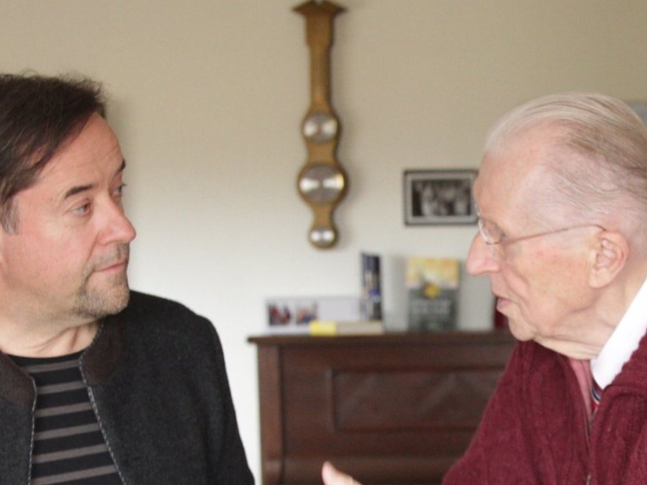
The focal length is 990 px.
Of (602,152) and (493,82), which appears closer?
(602,152)

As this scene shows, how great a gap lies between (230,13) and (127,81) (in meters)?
0.57

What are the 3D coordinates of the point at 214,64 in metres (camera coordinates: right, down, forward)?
(-0.51, -0.83, 4.60)

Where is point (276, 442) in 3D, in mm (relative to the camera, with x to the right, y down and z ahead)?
(-196, 838, 4151)

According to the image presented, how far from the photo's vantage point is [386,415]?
417cm

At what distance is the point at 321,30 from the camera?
447cm

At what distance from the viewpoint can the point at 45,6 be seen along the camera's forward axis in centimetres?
462

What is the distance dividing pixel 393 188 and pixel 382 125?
11.8 inches

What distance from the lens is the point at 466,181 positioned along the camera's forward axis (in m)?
4.57

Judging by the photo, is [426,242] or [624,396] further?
[426,242]

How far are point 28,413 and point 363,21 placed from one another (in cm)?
330

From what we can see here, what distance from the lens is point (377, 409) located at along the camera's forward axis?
417 cm

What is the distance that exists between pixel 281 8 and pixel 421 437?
2039 millimetres

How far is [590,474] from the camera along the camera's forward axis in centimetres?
157

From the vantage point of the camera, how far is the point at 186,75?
461cm

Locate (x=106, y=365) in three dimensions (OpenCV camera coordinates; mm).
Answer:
(-386, 218, 1759)

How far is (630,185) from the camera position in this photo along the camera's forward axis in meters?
1.50

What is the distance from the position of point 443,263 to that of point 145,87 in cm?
161

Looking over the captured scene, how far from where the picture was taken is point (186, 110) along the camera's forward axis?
462cm

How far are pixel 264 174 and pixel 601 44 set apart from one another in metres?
1.68
